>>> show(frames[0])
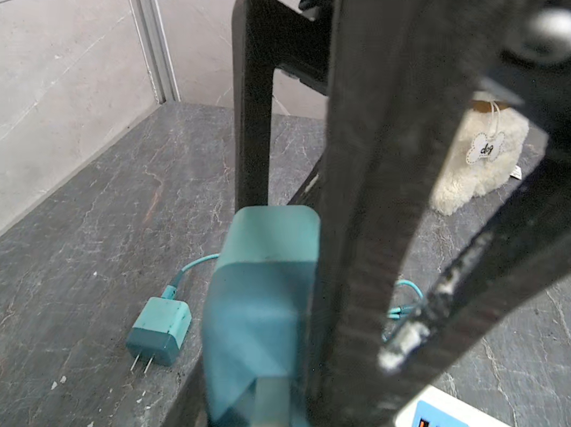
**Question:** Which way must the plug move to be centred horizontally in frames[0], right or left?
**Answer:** Right.

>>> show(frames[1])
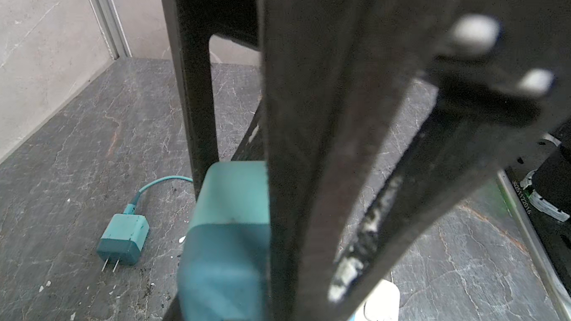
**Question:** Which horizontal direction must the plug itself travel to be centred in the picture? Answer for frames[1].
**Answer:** Right.

